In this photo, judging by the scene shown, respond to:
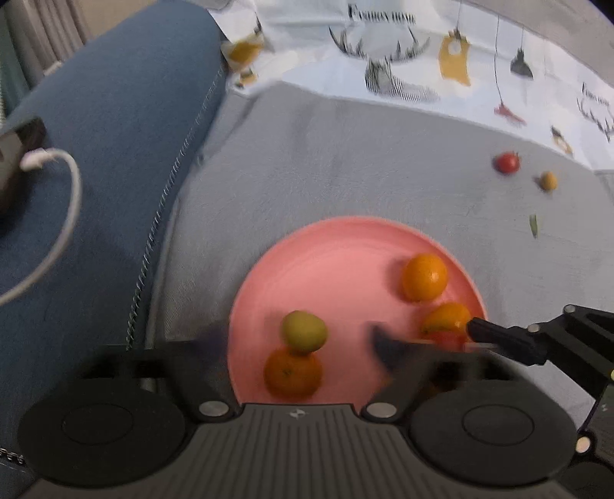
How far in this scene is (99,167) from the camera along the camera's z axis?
0.14 meters

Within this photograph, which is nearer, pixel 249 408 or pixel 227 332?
pixel 249 408

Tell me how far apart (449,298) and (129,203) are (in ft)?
0.85

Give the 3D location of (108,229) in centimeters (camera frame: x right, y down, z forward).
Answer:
(-12.5, -1.9, 15.5)

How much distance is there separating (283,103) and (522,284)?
1.168 feet

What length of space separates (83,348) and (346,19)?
0.57 meters

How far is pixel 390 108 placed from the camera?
351 millimetres

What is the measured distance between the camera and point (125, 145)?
0.17 meters

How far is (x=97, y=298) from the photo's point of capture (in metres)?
0.14

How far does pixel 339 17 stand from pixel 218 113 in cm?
29.2

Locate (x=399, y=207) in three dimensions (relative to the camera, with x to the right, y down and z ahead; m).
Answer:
(0.098, -0.050, 0.269)

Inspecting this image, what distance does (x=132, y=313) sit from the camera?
0.588 feet

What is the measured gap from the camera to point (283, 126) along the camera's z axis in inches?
12.34

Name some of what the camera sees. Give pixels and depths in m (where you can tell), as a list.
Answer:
- orange [294,371]: 0.167 m
- pink plate [345,246]: 0.232 m
- yellow-green fruit [304,331]
- white cable [73,215]

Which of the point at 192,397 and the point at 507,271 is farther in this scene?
the point at 507,271

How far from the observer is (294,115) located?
0.33m

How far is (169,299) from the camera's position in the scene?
0.633ft

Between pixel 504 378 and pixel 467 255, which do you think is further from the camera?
pixel 467 255
